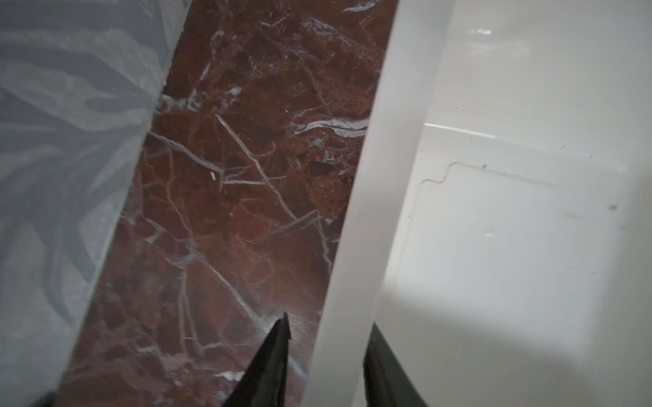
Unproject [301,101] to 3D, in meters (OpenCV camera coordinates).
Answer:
(-0.025, -0.099, 0.238)

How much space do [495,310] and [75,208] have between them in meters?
0.483

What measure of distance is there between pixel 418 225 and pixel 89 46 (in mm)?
383

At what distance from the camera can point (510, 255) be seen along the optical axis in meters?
0.199

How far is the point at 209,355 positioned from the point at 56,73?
0.317 meters

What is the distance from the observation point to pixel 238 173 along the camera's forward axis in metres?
0.250

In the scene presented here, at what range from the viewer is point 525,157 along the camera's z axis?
19.7cm

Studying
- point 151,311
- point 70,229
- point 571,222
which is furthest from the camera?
point 70,229

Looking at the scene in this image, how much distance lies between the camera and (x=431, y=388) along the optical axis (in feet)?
0.690

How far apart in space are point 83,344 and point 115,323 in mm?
58

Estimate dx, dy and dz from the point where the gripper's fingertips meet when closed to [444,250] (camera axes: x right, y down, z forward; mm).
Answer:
(110, -10, 115)

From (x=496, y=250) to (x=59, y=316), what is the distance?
547mm

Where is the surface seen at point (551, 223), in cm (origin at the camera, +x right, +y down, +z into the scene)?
(19.3, 1.7, 19.4)

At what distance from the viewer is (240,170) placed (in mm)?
249

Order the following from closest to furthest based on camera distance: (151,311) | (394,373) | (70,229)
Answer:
(394,373), (151,311), (70,229)

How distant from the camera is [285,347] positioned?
92 millimetres

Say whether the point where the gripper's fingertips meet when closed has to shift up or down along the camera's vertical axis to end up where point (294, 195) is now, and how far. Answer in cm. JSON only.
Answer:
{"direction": "up", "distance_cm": 5.8}

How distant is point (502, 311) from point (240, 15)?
37.7 centimetres

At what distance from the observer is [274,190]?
0.243 metres

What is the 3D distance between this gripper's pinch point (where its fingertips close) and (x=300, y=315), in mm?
159

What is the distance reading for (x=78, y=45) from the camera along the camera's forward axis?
23.5 cm

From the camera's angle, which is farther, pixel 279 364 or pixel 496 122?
pixel 496 122

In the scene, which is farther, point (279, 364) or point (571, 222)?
point (571, 222)

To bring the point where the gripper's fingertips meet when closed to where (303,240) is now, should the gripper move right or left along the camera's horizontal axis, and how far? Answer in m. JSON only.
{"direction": "left", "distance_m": 0.021}

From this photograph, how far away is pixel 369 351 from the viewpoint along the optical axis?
0.075 meters

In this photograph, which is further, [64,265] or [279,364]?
[64,265]

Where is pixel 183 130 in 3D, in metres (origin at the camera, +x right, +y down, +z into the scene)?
(-0.162, -0.078, 0.261)
